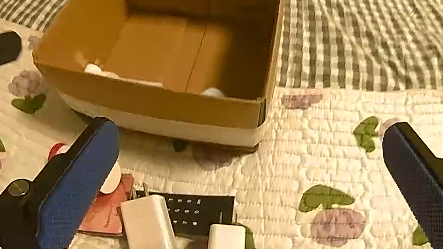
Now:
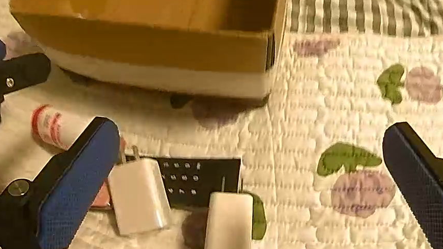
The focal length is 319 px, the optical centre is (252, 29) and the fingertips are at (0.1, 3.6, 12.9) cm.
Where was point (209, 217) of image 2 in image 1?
[208, 244]
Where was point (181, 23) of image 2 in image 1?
[183, 79]
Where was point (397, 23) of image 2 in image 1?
[375, 79]
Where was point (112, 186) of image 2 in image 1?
[125, 217]
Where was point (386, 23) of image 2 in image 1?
[364, 79]
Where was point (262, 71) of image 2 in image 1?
[254, 127]
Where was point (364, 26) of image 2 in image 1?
[344, 82]
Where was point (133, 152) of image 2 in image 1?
[142, 188]
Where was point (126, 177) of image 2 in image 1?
[137, 209]
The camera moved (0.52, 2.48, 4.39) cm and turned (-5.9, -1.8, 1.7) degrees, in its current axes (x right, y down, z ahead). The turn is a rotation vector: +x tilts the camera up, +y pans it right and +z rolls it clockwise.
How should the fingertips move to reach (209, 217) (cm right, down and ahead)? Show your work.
Same point in image 1: (208, 244)
Lens distortion: too large to triangulate
Depth by eye ≈ 16.7 cm
Right of the camera ≈ -2.7 cm
Down from the camera ≈ 11.3 cm
From the fingertips = (right, down, depth) - fingertips = (-2.7, 11.3, 16.7) - (0.1, 3.6, 12.9) = (-2.8, 7.7, 3.8) cm
Between the fingers? no
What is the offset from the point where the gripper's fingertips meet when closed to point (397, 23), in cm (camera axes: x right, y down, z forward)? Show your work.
Same point in image 1: (375, 79)
Lens distortion: too large to triangulate
Depth by eye ≈ 31.8 cm
Right of the camera ≈ 15.6 cm
Down from the camera ≈ -0.7 cm
From the fingertips = (right, down, depth) - fingertips = (15.6, -0.7, 31.8) - (0.1, 3.6, 12.9) = (15.5, -4.3, 18.9) cm
Between the fingers? no
